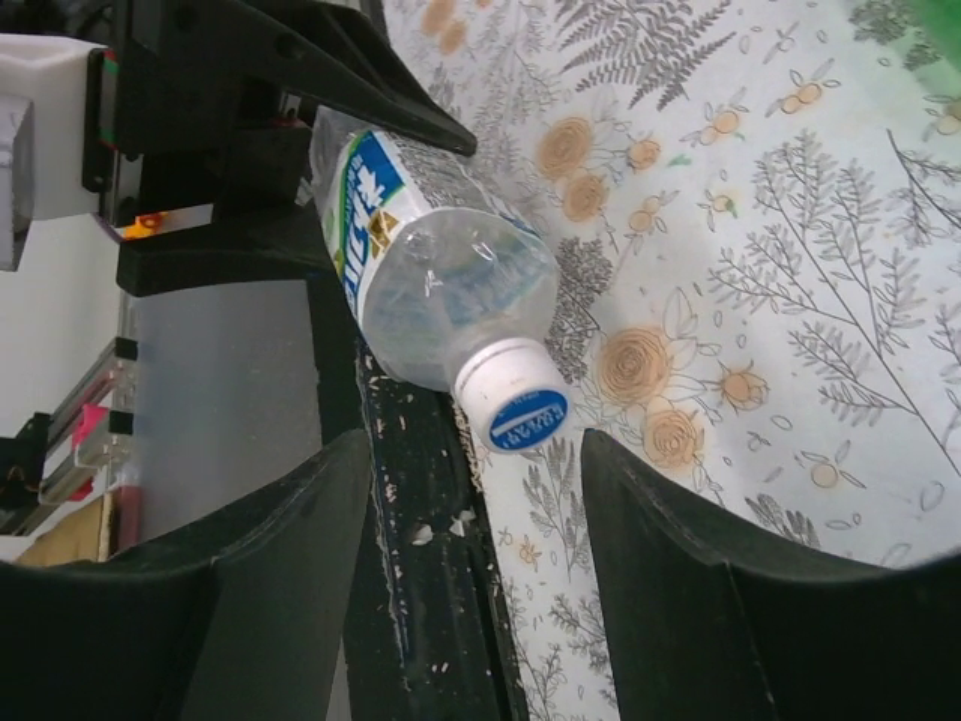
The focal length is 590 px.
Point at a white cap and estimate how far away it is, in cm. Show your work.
Location: (508, 389)
Edges: (485, 347), (540, 442)
Apparent size = sqrt((540 - 485)^2 + (442 - 347)^2) = 110 px
Real size: about 3.2 cm
Depth = focal length * real size / apparent size = 590 * 3.2 / 110 = 17.2 cm
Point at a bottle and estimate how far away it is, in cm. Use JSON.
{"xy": [448, 278], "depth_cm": 18.2}
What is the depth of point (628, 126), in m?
0.325
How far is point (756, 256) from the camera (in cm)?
26.3
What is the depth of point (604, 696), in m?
0.265
